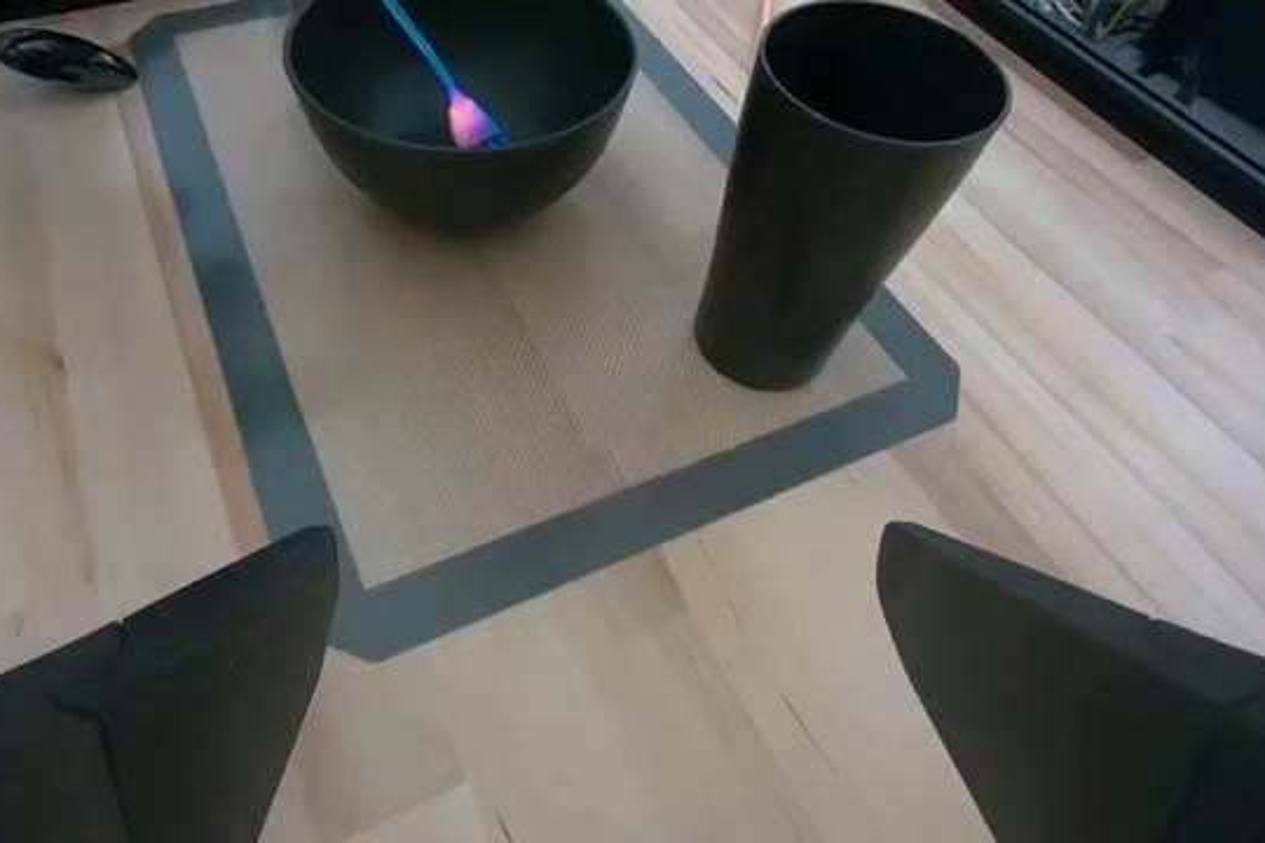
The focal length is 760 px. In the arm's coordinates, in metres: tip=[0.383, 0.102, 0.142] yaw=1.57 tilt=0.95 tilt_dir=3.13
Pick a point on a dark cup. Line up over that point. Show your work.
Dark cup: pixel (879, 97)
Going straight down, the gripper lands at: (567, 762)
Offset right in the picture: about 0.109 m
Offset up in the picture: about 0.202 m
Picture right, in the arm's axes = (cos(yaw), sin(yaw)) = (cos(1.57), sin(1.57)) = (0.001, 1.000)
Picture up, in the arm's axes = (-sin(yaw), cos(yaw)) = (-1.000, 0.001)
Move = offset right * picture right + offset up * picture up = 0.109 * (0.001, 1.000) + 0.202 * (-1.000, 0.001) = (-0.202, 0.109) m
Goal = tip + move = (0.383, 0.102) + (-0.202, 0.109) = (0.181, 0.211) m
Length of the move = sqrt((-0.202)^2 + 0.109^2) = 0.230 m
Lined up before the move (within 0.02 m)? 0.230 >= 0.02, so no
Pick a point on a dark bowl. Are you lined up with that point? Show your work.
Dark bowl: pixel (539, 55)
Going straight down, the gripper lands at: (567, 762)
Offset right in the picture: about -0.011 m
Offset up in the picture: about 0.318 m
Picture right, in the arm's axes = (cos(yaw), sin(yaw)) = (cos(1.57), sin(1.57)) = (0.001, 1.000)
Picture up, in the arm's axes = (-sin(yaw), cos(yaw)) = (-1.000, 0.001)
Move = offset right * picture right + offset up * picture up = -0.011 * (0.001, 1.000) + 0.318 * (-1.000, 0.001) = (-0.318, -0.011) m
Goal = tip + move = (0.383, 0.102) + (-0.318, -0.011) = (0.065, 0.091) m
Length of the move = sqrt((-0.318)^2 + (-0.011)^2) = 0.318 m
Lined up (within 0.02 m)? 0.318 >= 0.02, so no
